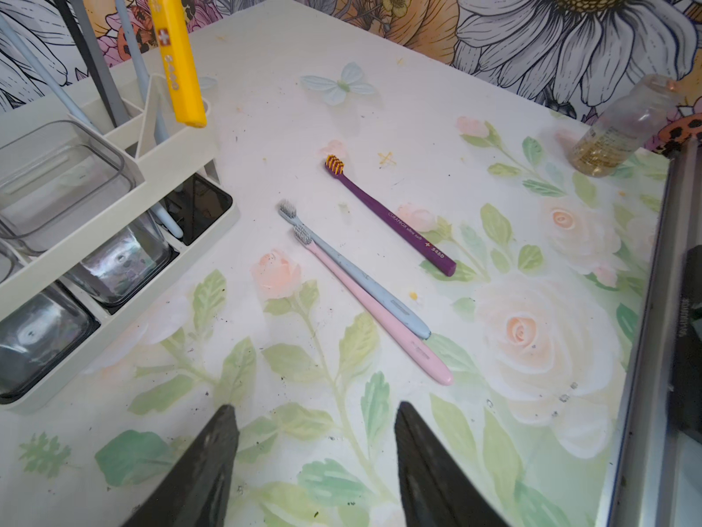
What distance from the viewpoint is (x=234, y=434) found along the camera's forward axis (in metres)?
0.09

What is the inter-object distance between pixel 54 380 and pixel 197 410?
105 mm

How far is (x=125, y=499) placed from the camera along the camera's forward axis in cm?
17.9

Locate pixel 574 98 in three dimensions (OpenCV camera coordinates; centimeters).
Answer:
(35.6, -24.9, 51.3)

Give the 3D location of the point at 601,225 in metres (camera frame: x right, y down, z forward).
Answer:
(0.274, -0.040, 0.361)

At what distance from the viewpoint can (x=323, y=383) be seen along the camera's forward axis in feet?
0.77

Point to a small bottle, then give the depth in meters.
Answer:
(616, 127), 0.358 meters

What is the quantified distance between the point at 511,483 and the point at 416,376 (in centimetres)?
8.6

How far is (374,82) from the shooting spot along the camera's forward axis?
0.46 m

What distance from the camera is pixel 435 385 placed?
0.811ft

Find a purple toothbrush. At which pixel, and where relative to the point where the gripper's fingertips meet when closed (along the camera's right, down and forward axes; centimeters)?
[389,214], offset (5.0, -9.7, 22.4)

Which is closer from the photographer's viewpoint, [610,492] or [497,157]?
[610,492]

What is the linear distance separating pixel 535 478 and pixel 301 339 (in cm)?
19.0

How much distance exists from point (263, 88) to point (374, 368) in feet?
1.30

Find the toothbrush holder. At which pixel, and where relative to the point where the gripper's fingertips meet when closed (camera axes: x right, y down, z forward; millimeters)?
(180, 160), offset (-110, -116, 99)

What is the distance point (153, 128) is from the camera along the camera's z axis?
0.20m

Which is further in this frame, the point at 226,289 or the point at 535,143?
the point at 535,143

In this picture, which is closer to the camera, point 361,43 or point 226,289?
point 226,289

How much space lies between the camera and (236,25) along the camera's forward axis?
0.51m

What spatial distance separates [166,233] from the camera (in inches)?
10.07

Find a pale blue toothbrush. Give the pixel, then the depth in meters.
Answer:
[352, 268], 0.284 meters

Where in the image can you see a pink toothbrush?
[379,310]
